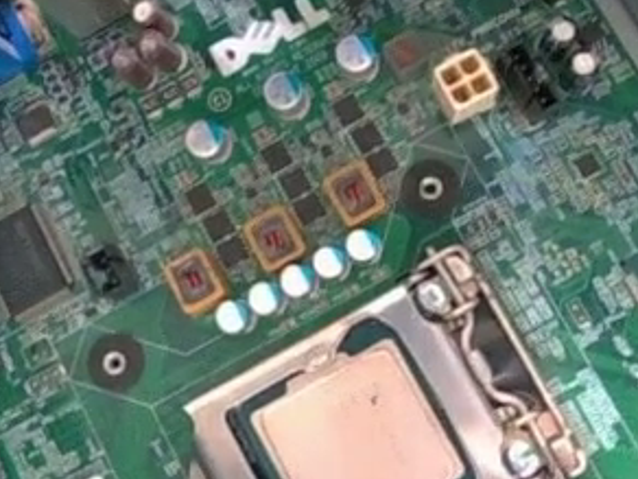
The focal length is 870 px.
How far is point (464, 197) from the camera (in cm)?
17.9
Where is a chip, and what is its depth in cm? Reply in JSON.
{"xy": [25, 265], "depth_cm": 18.5}
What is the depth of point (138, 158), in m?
0.19
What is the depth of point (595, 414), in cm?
17.2
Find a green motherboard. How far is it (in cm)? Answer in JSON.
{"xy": [73, 222], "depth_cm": 18.6}
